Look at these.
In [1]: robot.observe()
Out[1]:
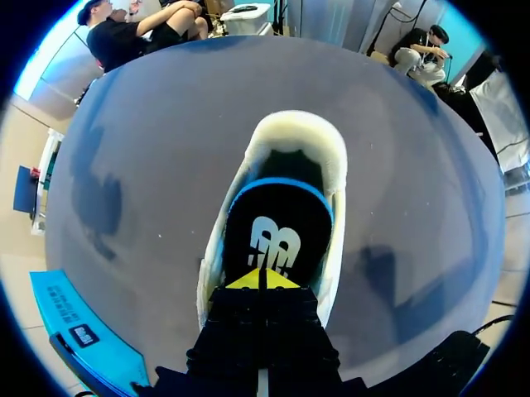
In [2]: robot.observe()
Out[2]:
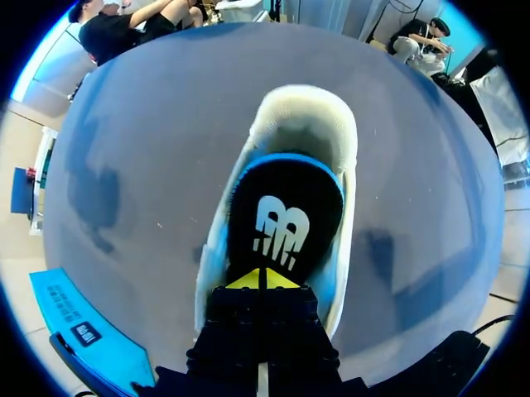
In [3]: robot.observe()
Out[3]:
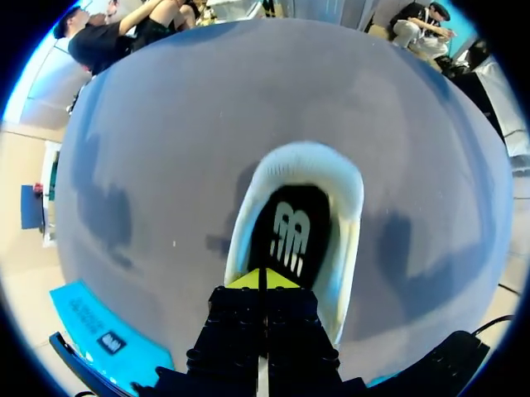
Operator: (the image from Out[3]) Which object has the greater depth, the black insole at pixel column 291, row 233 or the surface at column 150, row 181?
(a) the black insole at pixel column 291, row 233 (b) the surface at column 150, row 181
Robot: b
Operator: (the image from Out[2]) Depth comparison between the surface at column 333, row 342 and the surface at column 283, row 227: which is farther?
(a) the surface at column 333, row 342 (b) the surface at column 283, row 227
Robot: a
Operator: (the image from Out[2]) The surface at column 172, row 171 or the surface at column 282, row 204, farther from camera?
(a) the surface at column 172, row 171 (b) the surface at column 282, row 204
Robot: a
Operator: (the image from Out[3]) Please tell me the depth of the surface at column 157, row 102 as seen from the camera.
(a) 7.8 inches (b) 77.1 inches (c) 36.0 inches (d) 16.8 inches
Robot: a
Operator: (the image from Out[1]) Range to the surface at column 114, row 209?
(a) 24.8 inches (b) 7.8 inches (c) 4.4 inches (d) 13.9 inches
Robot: b
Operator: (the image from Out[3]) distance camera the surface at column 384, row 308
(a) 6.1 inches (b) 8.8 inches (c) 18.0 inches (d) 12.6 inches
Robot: a
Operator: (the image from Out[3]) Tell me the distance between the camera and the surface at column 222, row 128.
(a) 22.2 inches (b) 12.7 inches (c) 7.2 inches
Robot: c
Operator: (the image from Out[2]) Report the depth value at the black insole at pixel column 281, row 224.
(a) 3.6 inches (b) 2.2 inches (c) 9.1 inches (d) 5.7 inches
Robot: a
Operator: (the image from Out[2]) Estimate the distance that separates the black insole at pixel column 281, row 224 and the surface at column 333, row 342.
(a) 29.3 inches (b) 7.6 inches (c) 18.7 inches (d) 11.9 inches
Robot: b
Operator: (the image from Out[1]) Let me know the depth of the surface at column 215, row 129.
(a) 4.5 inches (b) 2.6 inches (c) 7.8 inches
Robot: c
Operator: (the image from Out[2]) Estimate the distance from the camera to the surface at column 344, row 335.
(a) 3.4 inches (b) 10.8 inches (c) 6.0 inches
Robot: c
